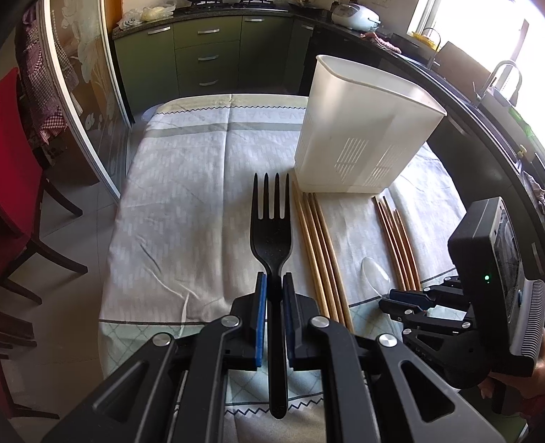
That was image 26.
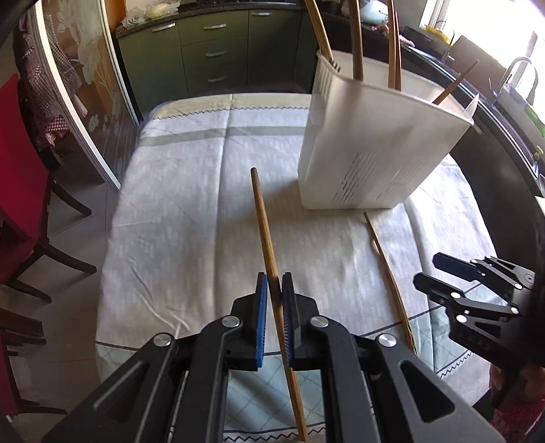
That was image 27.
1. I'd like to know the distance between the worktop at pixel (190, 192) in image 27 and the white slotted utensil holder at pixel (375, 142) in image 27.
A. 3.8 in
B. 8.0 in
B
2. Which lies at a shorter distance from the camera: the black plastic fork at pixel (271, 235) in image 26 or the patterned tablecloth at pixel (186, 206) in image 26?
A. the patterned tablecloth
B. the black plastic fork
B
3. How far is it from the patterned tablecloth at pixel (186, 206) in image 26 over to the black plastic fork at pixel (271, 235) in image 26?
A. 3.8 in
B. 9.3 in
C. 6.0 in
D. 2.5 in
C
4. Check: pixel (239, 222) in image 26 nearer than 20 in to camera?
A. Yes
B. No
A
